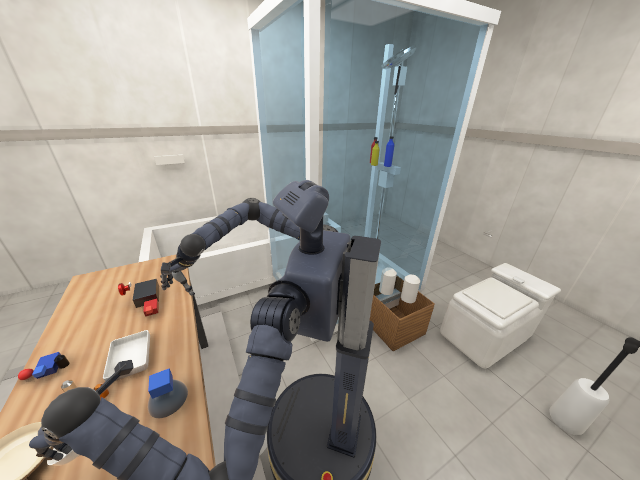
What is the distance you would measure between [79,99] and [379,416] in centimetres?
328.8

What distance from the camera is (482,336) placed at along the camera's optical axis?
5.592 ft

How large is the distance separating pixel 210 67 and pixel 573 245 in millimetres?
3734

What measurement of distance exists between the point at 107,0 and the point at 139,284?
2319 mm

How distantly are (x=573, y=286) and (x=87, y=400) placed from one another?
333.0 centimetres

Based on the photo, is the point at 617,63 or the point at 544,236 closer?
the point at 617,63

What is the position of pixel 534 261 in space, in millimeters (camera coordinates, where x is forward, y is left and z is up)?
(2556, -2174, -218)

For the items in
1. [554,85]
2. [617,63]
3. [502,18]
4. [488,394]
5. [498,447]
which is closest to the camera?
[498,447]

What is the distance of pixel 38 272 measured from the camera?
2.45 meters

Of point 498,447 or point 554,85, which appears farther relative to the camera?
point 554,85

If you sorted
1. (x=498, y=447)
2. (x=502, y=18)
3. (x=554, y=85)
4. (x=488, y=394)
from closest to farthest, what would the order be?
(x=498, y=447) < (x=488, y=394) < (x=554, y=85) < (x=502, y=18)

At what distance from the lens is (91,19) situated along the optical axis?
1944 mm

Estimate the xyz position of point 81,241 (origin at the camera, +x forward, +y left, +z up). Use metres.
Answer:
(2.506, 2.371, -0.015)

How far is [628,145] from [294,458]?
2.97 meters

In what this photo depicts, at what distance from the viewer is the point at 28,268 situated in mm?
2399

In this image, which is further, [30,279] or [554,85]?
[30,279]

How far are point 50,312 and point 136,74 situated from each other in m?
2.21

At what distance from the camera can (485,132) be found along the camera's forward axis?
8.719ft

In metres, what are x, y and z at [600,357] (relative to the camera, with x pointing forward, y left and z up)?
(1.889, -2.102, -0.881)

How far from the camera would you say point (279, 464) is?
1.09m

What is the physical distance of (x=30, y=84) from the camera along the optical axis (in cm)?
193.7

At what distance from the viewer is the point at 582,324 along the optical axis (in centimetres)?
217.6

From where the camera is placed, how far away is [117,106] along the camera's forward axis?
2.22m
